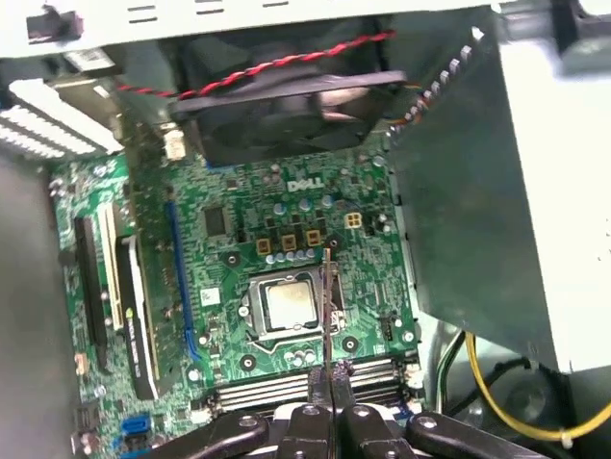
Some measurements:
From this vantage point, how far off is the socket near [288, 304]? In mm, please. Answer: 272
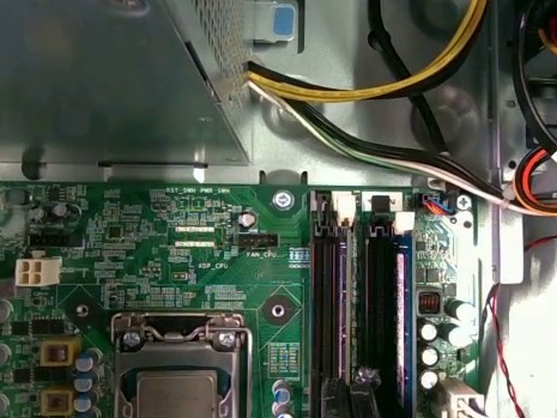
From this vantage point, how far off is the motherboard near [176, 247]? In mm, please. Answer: 189
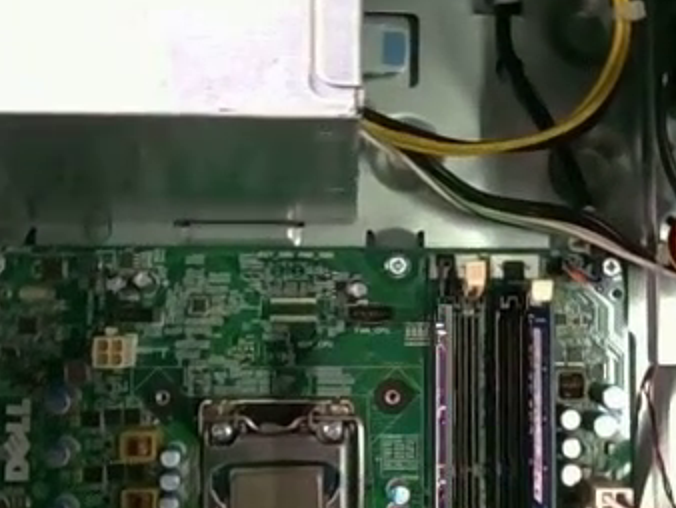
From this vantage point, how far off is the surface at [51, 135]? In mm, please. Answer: 141
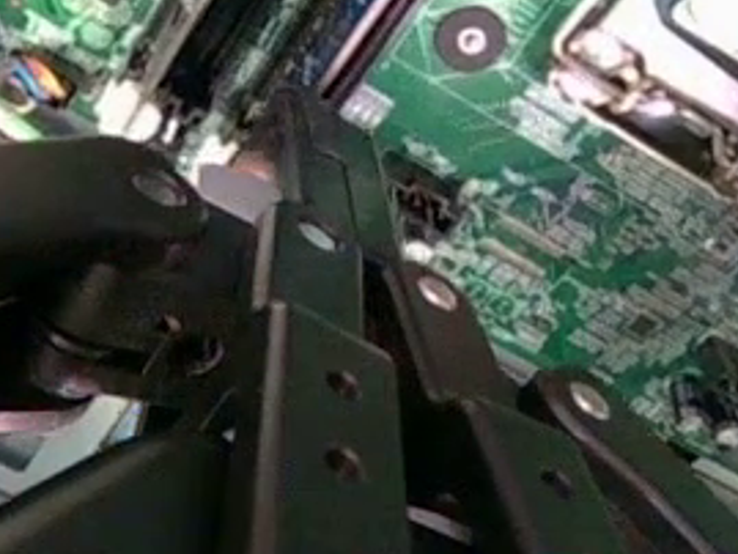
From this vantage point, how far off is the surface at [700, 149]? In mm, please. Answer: 199
